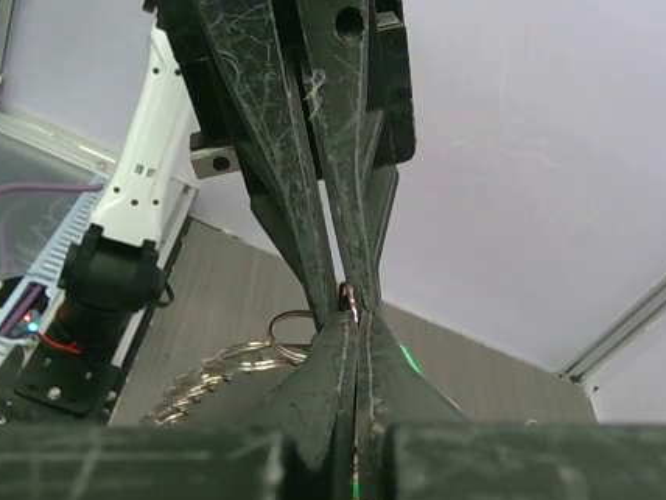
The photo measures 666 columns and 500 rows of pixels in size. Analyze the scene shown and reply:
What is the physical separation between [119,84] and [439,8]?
41.8 centimetres

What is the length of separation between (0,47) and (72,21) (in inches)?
3.84

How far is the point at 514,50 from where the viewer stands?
75.1 centimetres

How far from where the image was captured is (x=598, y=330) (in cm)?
101.2

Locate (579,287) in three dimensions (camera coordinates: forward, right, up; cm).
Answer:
(96.0, 39.7, -6.0)

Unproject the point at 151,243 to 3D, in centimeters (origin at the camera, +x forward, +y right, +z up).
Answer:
(55.7, -16.2, 0.6)

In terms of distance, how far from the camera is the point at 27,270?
26.39 inches

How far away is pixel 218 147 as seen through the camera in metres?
0.212

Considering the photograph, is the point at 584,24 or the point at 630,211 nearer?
the point at 584,24

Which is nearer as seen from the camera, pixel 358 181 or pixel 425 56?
pixel 358 181

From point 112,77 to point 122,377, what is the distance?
1.292 feet

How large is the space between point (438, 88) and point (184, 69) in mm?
646

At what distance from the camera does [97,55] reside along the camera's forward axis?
2.571ft

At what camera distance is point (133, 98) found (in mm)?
816

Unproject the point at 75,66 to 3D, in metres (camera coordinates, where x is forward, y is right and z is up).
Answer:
(0.794, -0.327, 0.234)

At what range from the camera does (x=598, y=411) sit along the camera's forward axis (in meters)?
0.990

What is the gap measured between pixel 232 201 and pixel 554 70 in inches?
18.56

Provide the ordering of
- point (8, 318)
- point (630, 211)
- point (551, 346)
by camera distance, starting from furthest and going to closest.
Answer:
point (551, 346) > point (630, 211) > point (8, 318)

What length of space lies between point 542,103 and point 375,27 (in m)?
0.672

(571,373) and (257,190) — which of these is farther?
(571,373)

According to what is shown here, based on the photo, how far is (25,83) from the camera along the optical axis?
0.812 m

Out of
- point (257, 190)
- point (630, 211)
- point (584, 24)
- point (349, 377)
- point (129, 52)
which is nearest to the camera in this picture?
point (349, 377)

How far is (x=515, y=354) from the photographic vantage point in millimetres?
1050
